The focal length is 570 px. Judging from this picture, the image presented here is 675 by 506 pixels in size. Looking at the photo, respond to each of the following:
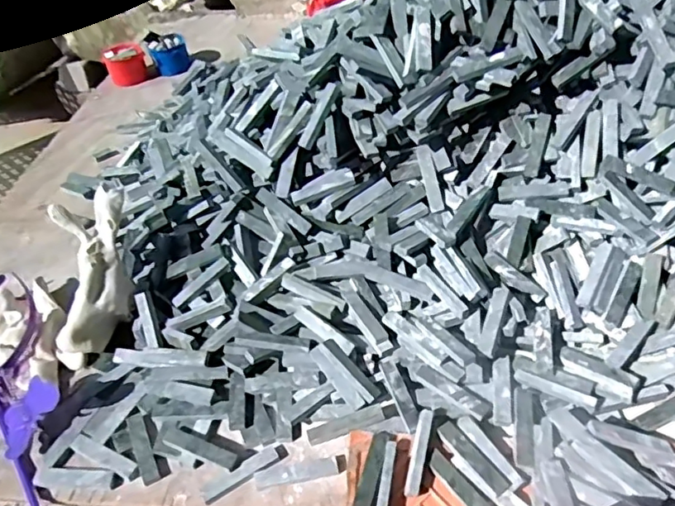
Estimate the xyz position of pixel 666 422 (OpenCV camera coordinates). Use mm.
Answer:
(255, 131, 443)

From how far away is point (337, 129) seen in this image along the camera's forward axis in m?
0.533

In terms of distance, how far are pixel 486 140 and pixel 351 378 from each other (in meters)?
0.263

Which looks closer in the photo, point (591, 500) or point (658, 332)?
point (591, 500)

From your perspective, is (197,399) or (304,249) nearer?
(197,399)

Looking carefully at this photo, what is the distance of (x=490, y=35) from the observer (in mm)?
511

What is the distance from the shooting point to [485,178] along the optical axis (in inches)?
21.26

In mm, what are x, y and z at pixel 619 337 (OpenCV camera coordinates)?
(241, 72, 487)

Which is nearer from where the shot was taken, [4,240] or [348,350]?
[348,350]

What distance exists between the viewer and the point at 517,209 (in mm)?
532

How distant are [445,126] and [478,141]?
43 millimetres

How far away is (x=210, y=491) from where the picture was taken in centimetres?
43.1

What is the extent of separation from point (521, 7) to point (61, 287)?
524mm

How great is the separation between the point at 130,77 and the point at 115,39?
14.72 inches

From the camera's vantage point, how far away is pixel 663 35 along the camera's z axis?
0.507 meters

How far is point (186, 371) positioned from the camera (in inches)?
19.02

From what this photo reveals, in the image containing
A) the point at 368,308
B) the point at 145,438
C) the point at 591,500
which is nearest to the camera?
the point at 591,500

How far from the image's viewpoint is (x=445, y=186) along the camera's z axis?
54.4cm

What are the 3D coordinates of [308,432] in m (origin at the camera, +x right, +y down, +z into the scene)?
(-0.023, 0.145, 0.462)

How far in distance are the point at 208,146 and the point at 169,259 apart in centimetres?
11.9

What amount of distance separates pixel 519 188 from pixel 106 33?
968 millimetres

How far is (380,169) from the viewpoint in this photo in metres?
0.554

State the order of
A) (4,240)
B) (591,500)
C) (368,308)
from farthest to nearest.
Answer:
(4,240) → (368,308) → (591,500)
